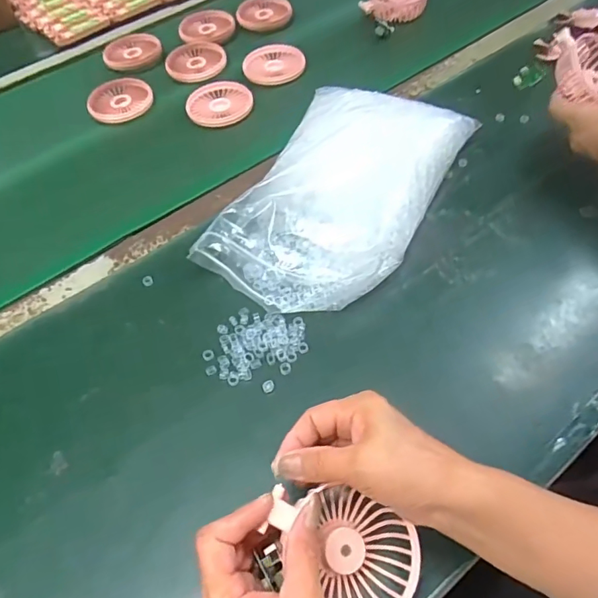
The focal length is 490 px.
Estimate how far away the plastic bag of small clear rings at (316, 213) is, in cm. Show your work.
Endpoints: (422, 101), (257, 304)
Physical span ~ 26.8 cm
Span in the image = sqrt((422 - 257)**2 + (304 - 101)**2) = 262 px
Depth = focal length * physical span / span in the image = 490 * 26.8 / 262 = 50.1 cm
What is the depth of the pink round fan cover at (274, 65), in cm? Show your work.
Endpoints: (242, 69), (306, 61)
Physical span ~ 9.2 cm
Span in the image = sqrt((306 - 242)**2 + (69 - 61)**2) = 64 px
Depth = focal length * physical span / span in the image = 490 * 9.2 / 64 = 70.4 cm
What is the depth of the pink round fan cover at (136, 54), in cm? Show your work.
Endpoints: (103, 59), (161, 45)
Physical span ~ 9.3 cm
Span in the image = sqrt((161 - 103)**2 + (59 - 45)**2) = 60 px
Depth = focal length * physical span / span in the image = 490 * 9.3 / 60 = 76.0 cm
